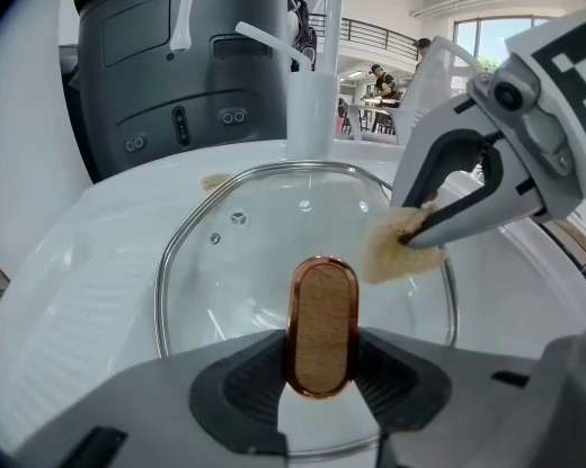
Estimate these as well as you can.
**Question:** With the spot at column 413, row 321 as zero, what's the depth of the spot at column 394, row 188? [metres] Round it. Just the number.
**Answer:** -0.07

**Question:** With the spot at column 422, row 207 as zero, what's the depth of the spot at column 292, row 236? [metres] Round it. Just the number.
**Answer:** 0.12

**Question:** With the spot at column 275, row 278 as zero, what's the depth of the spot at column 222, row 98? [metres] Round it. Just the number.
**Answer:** 0.07

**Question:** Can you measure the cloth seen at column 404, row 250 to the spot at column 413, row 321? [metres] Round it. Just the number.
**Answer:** 0.16

